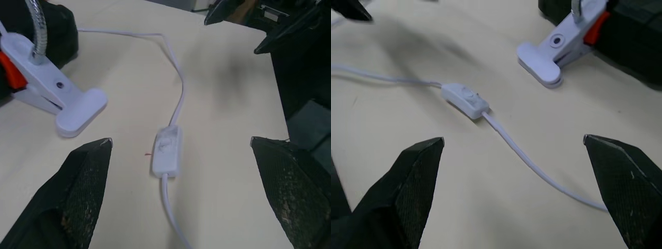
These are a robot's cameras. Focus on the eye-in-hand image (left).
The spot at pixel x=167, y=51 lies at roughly 384 mm from the camera.
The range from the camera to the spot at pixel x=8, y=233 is 54 mm.
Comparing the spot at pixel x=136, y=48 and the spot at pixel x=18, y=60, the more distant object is the spot at pixel x=136, y=48.
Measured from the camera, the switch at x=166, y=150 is 202 mm away.
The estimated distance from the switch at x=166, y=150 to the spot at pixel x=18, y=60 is 173 mm.
